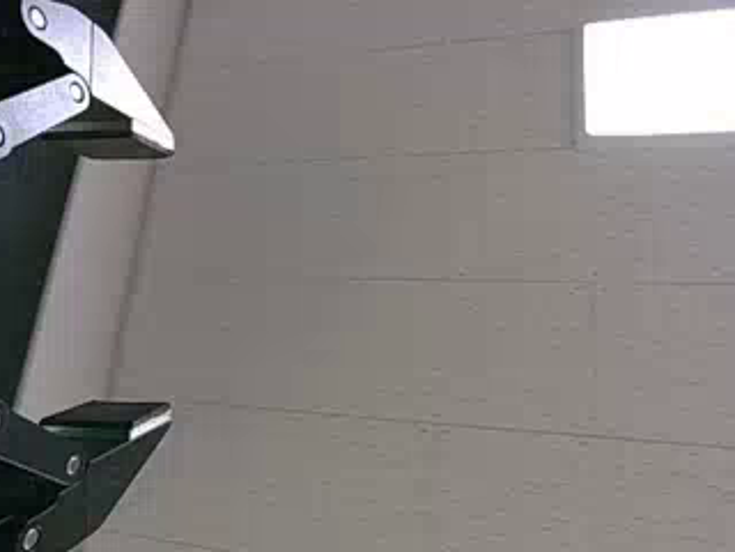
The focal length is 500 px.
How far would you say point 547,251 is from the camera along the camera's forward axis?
1.013m

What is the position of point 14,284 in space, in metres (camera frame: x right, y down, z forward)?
(-0.659, 0.015, 0.948)

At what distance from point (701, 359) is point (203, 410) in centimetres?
103.4

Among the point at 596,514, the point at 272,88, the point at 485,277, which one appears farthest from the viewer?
the point at 272,88

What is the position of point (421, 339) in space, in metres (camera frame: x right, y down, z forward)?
(0.115, 0.133, 1.041)

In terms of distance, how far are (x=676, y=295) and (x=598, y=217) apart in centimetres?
21.2

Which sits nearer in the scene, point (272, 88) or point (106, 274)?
point (106, 274)

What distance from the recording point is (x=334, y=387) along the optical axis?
1.066 m

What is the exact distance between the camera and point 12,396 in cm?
95.4

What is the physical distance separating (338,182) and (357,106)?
0.667 feet

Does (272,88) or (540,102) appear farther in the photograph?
(272,88)

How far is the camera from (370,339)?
1071 mm

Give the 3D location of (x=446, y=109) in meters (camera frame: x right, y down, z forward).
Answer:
(0.187, -0.390, 1.158)

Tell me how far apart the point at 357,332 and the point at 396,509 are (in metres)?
0.365

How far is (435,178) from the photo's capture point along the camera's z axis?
1123mm

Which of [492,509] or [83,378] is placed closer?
[492,509]

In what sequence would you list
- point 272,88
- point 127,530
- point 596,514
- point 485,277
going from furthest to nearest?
point 272,88
point 127,530
point 485,277
point 596,514

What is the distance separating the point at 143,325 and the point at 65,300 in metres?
0.191

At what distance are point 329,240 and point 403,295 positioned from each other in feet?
0.728

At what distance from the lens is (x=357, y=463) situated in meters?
1.013

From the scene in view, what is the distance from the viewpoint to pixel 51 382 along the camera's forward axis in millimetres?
1058

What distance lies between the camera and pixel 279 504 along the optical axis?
103.7cm

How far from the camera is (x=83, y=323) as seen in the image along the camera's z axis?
44.78 inches
